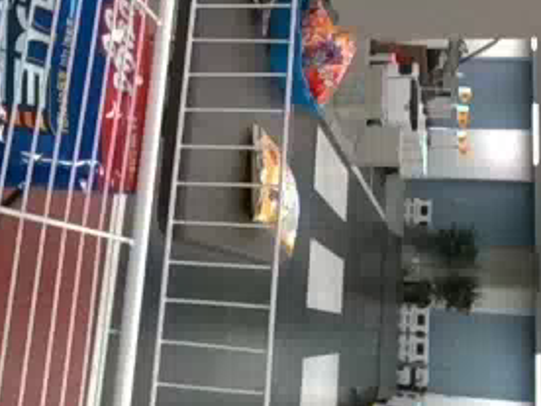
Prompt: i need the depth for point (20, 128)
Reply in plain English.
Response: The z-distance from the camera to point (20, 128) is 0.48 m.

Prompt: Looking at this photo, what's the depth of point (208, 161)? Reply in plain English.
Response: In this image, the depth of point (208, 161) is roughly 1.26 m.

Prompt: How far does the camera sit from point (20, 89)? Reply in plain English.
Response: Point (20, 89) lies at roughly 0.48 m from the camera.

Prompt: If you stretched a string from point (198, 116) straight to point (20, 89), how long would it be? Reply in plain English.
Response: Going straight from point (198, 116) to point (20, 89) covers 0.74 m.

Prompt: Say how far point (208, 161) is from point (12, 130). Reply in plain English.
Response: Measured in 3D, the distance from point (208, 161) to point (12, 130) is 0.78 m.

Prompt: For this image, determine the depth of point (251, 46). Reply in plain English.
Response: Point (251, 46) lies at roughly 1.46 m from the camera.

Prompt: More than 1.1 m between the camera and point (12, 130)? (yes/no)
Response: No.

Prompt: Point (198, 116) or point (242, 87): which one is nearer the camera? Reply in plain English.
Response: Point (198, 116) and point (242, 87) differ in depth, and the closer of them is point (198, 116).

